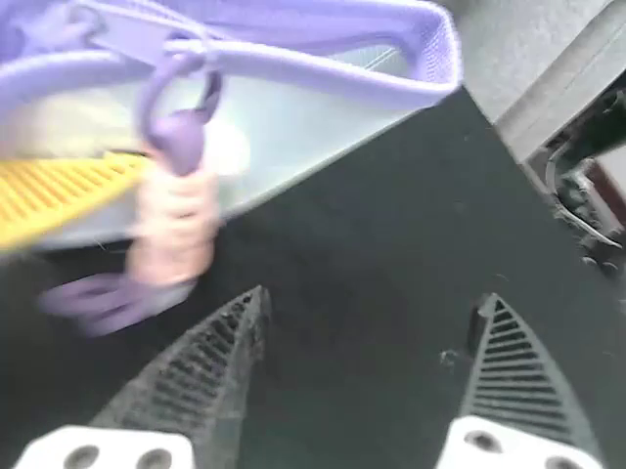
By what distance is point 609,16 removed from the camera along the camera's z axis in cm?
39.1

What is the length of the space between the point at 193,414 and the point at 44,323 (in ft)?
0.518

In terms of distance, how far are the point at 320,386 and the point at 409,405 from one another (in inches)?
2.40

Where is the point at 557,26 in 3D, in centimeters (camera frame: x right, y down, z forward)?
(23.1, -18.7, 41.1)

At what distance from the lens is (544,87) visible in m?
0.449

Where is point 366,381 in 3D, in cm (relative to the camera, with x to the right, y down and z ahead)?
(3.6, 9.3, 27.1)

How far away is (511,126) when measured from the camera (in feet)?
1.623

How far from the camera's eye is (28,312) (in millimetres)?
209

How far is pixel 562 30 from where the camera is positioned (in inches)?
16.13

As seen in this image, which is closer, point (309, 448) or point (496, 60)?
point (309, 448)

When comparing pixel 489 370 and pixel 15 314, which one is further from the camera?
pixel 15 314

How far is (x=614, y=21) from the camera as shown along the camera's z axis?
1.284 feet

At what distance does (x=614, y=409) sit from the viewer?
35.5 centimetres

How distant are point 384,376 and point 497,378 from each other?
19.1 centimetres

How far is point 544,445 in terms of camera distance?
80 millimetres

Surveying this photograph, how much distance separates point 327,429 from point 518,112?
1.283 ft

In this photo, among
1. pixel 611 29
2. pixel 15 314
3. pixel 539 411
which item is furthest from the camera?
pixel 611 29

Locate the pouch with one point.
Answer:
[293,108]
